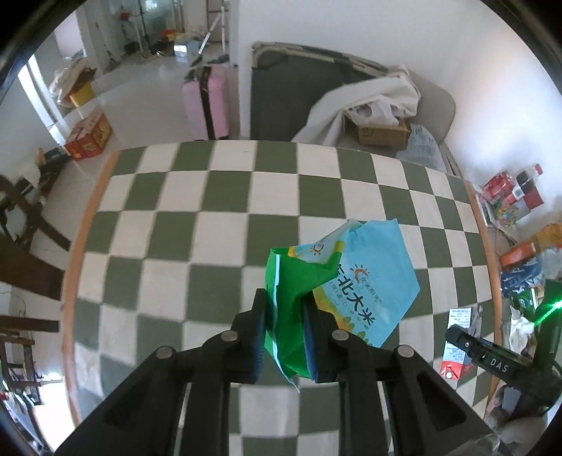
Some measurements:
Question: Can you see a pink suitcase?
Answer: yep

